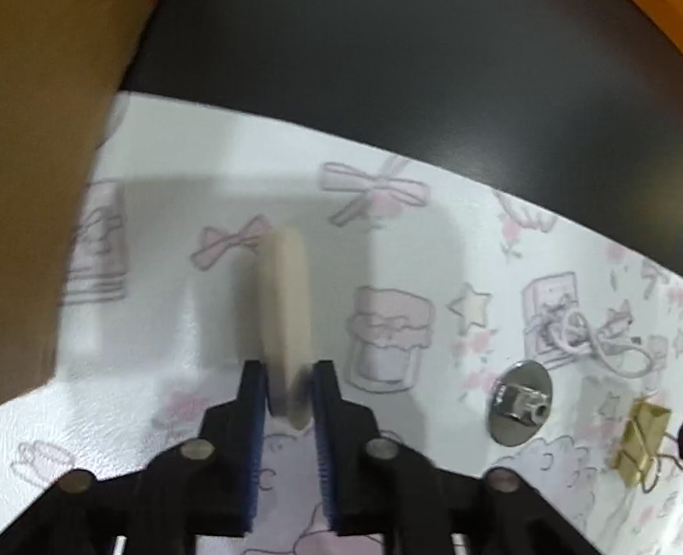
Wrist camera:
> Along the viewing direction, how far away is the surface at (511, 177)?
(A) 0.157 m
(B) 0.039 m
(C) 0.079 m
(A) 0.157 m
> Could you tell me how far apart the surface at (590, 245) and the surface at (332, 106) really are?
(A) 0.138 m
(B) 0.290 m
(A) 0.138 m
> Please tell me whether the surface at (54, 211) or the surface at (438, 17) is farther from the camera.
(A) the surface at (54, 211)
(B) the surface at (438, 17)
(B) the surface at (438, 17)
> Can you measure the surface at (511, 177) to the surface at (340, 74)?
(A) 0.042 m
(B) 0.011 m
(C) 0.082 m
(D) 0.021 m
(C) 0.082 m
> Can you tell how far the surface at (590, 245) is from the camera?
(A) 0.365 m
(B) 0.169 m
(B) 0.169 m
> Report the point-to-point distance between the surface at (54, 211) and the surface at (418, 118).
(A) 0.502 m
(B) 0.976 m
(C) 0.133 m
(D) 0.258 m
(C) 0.133 m
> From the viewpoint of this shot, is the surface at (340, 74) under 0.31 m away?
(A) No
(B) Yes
(B) Yes
